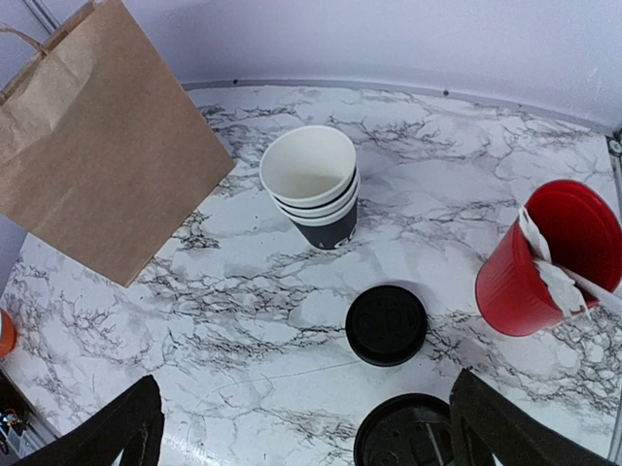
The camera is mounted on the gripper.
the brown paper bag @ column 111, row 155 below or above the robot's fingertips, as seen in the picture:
above
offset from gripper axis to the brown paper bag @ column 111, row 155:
23cm to the left, then 1cm up
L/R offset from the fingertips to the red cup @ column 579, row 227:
26cm to the right
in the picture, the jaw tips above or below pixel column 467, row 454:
above
